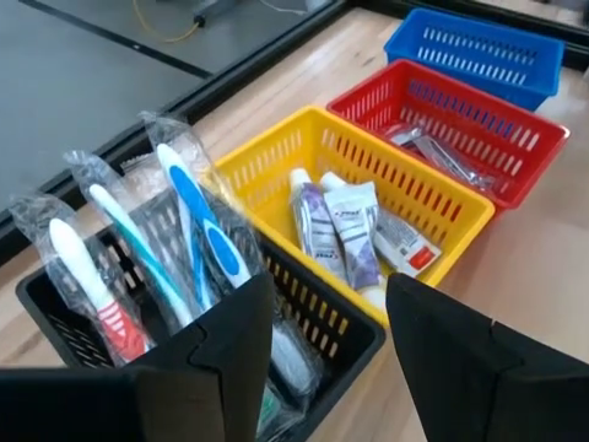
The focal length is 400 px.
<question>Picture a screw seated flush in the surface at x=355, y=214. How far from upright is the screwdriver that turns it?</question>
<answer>~17°.</answer>
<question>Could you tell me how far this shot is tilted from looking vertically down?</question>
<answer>~40°.</answer>
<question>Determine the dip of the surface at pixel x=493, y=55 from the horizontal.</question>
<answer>~71°.</answer>
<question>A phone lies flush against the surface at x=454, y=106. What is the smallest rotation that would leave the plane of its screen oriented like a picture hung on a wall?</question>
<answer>~9°.</answer>
